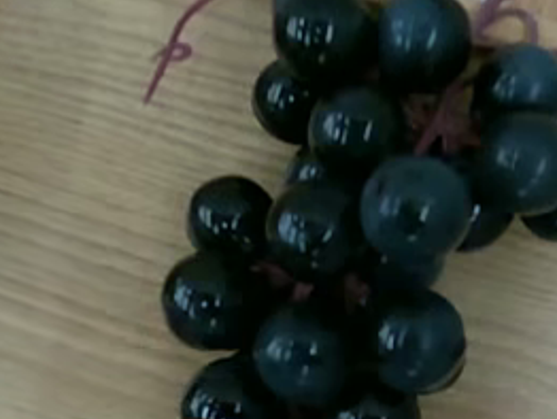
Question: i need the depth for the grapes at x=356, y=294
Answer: That's 175 millimetres.

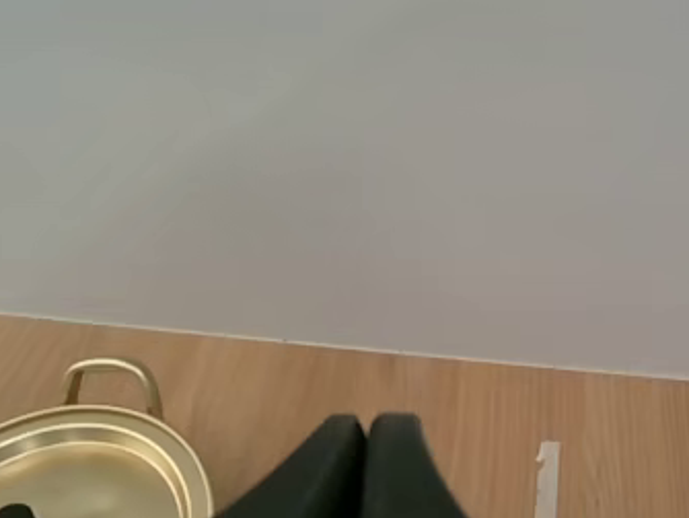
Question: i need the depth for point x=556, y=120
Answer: That's 395 millimetres.

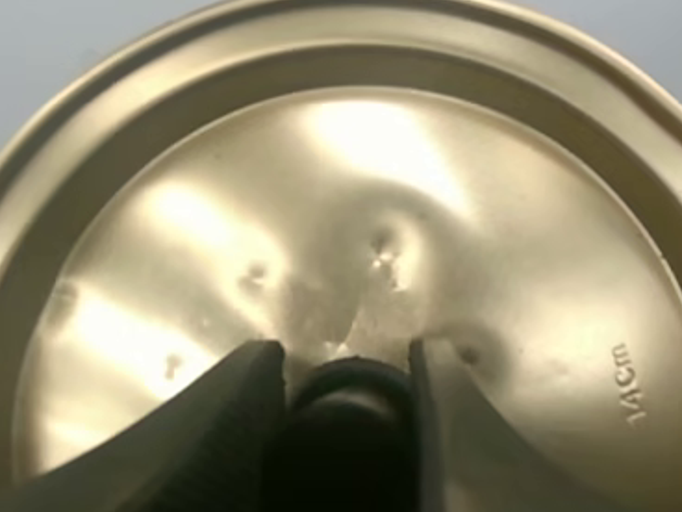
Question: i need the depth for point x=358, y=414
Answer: That's 115 millimetres.

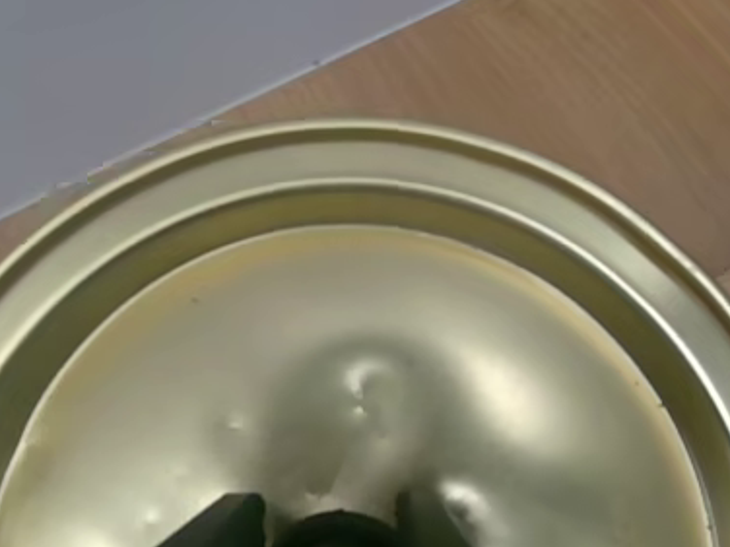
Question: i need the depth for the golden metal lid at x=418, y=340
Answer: That's 141 millimetres.

